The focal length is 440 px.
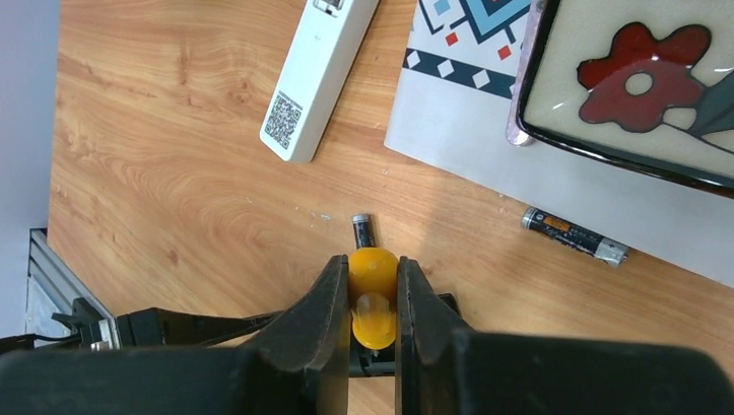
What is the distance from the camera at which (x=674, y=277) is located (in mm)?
162

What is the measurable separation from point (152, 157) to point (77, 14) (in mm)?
255

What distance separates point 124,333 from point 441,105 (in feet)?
0.593

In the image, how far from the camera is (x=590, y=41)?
162 mm

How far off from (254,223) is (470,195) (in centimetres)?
17.3

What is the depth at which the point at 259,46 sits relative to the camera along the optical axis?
1.028ft

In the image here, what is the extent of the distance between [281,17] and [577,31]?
7.95 inches

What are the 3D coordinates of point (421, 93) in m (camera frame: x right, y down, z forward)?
(0.027, -0.057, 0.218)

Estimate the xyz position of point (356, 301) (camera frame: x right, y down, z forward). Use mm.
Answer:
(-3, 28, 128)

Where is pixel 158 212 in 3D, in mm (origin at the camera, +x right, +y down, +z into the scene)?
(-198, 5, 415)

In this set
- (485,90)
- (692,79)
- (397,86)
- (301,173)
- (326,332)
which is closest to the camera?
(326,332)

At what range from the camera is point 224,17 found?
1.110ft

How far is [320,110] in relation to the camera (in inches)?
10.24

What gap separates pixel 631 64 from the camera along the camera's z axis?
156 millimetres

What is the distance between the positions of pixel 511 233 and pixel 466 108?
0.207ft

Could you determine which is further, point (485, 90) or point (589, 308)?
point (485, 90)

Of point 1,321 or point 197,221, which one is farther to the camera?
point 1,321

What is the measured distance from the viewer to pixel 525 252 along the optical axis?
0.198 metres

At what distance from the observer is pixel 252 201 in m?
0.323

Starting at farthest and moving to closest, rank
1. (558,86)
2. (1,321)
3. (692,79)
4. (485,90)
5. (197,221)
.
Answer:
1. (1,321)
2. (197,221)
3. (485,90)
4. (558,86)
5. (692,79)

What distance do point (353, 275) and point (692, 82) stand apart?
0.131 metres

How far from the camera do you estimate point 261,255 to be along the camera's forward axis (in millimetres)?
319

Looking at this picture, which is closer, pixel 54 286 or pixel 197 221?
pixel 197 221
